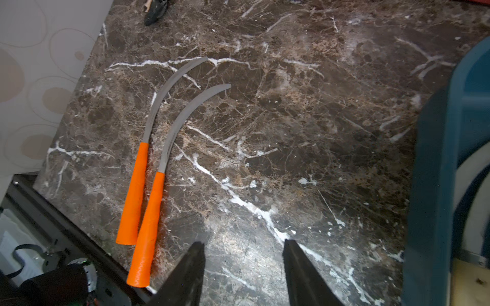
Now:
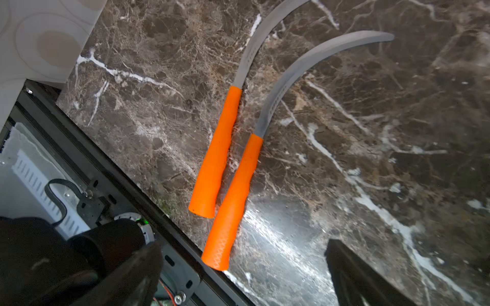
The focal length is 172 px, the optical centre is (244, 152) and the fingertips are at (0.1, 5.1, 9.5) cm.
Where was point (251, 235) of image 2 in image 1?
[167, 252]
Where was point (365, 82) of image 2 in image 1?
[221, 117]
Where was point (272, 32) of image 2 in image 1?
[163, 100]
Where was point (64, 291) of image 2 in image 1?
out of view
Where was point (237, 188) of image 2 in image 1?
[150, 215]
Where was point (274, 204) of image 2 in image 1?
[180, 221]
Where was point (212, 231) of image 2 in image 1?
[134, 255]
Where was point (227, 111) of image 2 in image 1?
[140, 160]
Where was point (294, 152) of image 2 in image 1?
[187, 177]
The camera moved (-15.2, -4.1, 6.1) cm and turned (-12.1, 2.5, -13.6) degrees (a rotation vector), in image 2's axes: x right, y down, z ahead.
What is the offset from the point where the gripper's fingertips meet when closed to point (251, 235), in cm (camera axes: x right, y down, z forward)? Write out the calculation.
In image 1: (167, 252)
Lens distortion: small
Corrected for the turn = (167, 252) rotated by (12.1, -2.5, 13.6) degrees = (148, 190)
Shift in x = 148 - 251 = -103 px
Pixels from centre = 148 - 244 = -96 px
Depth = (focal length × move right - pixels from centre × move ahead) / shift = (172 × (-15.2) - (-96) × 6.1) / (-103) = (-2614.4 - (-585.6)) / (-103) = -2028.8 / (-103) = 19.7 cm
Right of the camera ≈ 0.8 cm
Down from the camera ≈ 8.9 cm
Offset = (right, down, depth) - fingertips = (0.8, 8.9, 19.7) - (0.1, 5.1, 9.5) = (0.7, 3.8, 10.2) cm
If I closed now, would that point be between the fingertips? no
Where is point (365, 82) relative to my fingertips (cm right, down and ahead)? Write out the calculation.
In image 1: (221, 117)
Lens distortion: small
Corrected for the turn = (221, 117) rotated by (12.1, -2.5, 13.6) degrees = (226, 71)
Shift in x = 226 - 365 = -139 px
Pixels from centre = 226 - 244 = -18 px
Depth = (focal length × move right - pixels from centre × move ahead) / shift = (172 × (-15.2) - (-18) × 6.1) / (-139) = (-2614.4 - (-109.8)) / (-139) = -2504.6 / (-139) = 18.0 cm
Right of the camera ≈ 12.7 cm
Down from the camera ≈ -6.8 cm
Offset = (right, down, depth) - fingertips = (12.7, -6.8, 18.0) - (0.1, 5.1, 9.5) = (12.6, -11.9, 8.5) cm
If I closed now, would that point be between the fingertips? no
